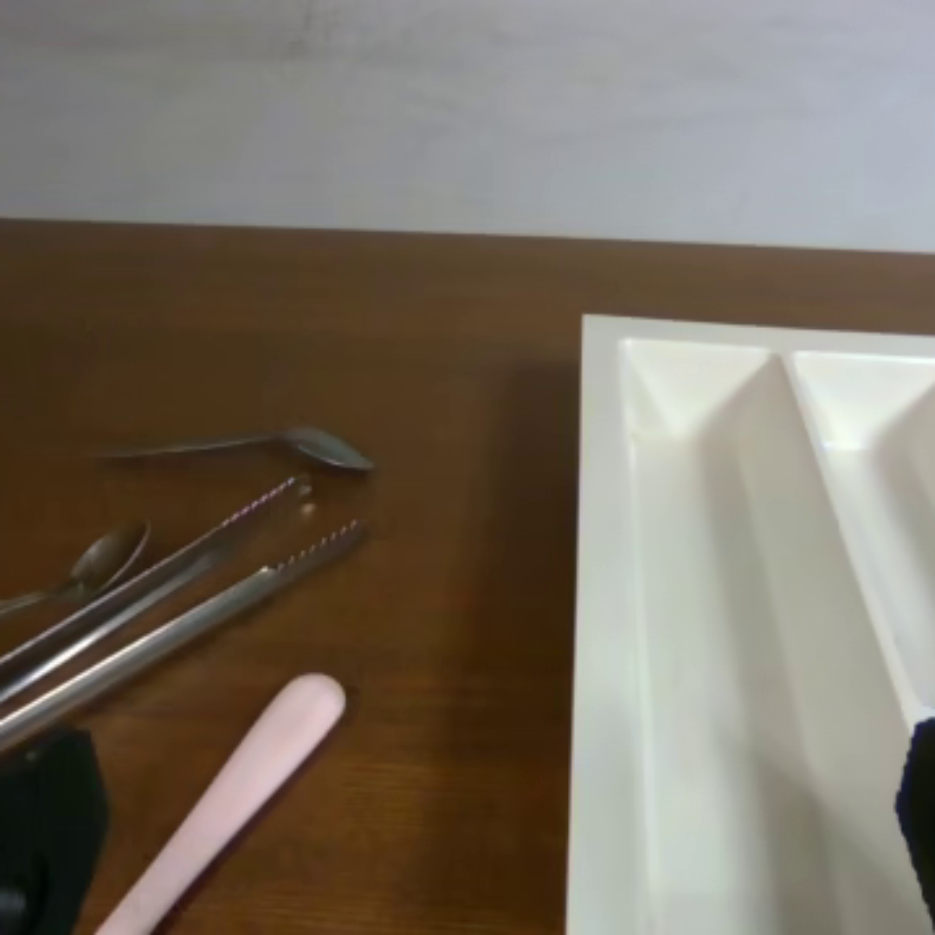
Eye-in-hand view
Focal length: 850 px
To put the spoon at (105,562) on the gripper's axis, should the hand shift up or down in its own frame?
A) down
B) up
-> A
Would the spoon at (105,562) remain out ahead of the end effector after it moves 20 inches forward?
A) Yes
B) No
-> B
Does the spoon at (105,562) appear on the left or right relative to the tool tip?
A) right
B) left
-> B
